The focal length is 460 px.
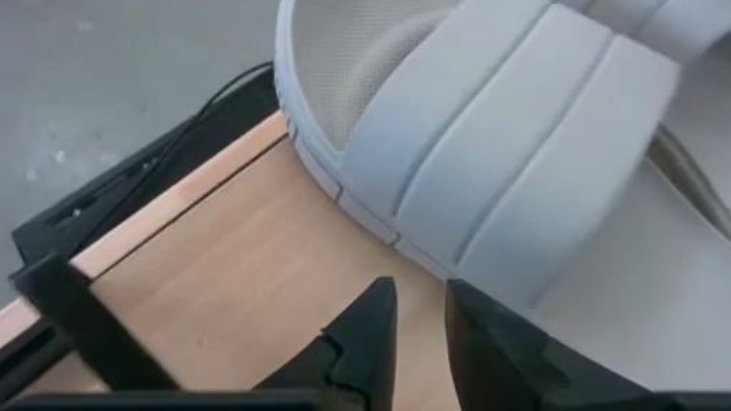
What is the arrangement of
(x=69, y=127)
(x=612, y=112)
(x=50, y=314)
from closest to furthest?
(x=50, y=314)
(x=612, y=112)
(x=69, y=127)

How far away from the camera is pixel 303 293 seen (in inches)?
6.03

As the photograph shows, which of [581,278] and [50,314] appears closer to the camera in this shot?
[50,314]

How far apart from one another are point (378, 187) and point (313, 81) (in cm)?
4.3

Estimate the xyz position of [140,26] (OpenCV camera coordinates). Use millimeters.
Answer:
(-580, -463, 1205)

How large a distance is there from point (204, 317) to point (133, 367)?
3.7 centimetres

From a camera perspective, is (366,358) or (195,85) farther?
(195,85)

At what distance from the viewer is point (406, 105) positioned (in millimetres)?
130

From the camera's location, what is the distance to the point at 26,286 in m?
0.106

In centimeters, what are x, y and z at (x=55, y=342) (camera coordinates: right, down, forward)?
(-16.3, 7.3, 24.3)

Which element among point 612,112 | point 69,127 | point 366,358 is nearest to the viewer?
point 366,358

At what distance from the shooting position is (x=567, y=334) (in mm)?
152

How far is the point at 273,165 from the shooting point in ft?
0.542

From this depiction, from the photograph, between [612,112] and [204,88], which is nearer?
[612,112]

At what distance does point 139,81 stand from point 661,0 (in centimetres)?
121.8

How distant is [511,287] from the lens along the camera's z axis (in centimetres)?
12.9

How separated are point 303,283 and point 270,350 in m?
0.024

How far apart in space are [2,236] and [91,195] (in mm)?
533

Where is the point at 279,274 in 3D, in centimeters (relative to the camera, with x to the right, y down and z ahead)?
(-2.9, 2.3, 15.3)

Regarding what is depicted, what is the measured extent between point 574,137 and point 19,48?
1377mm

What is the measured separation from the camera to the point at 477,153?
125mm

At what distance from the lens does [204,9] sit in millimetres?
1262

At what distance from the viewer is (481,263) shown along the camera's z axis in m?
0.129
